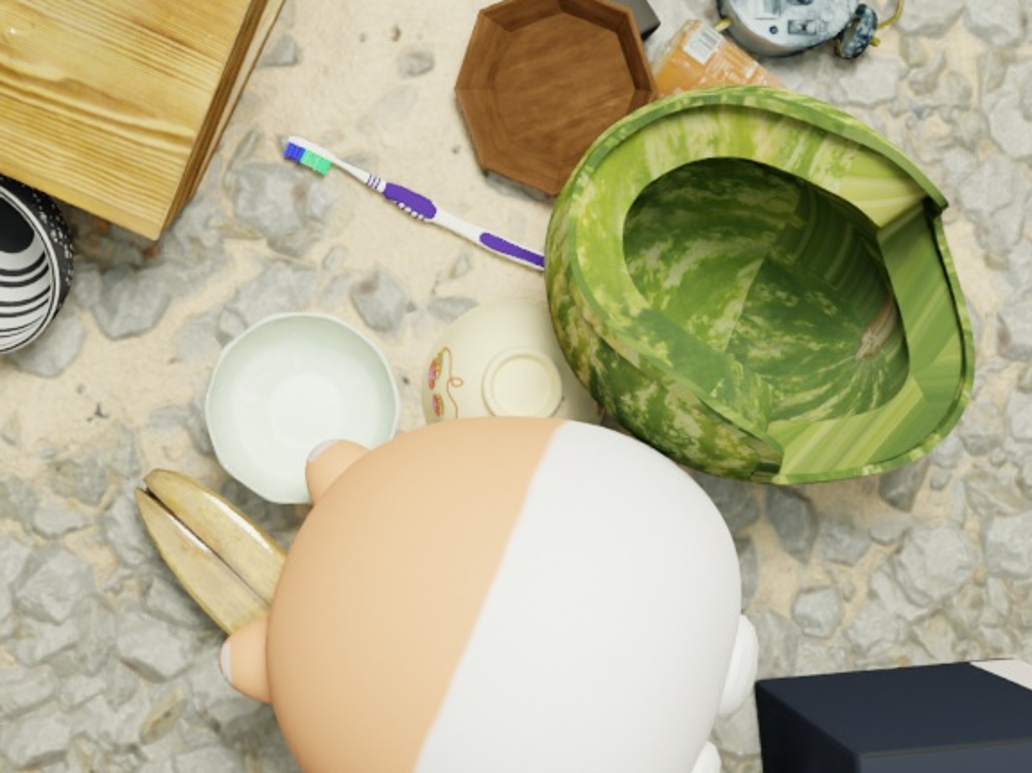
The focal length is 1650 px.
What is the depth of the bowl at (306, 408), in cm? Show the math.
Edge pixels: (203, 408), (400, 408)
Physical span: about 12.1 cm
Apparent span = 400 - 203 = 197 px
Distance = focal length * physical span / apparent span = 1650 * 12.1 / 197 = 101.3 cm
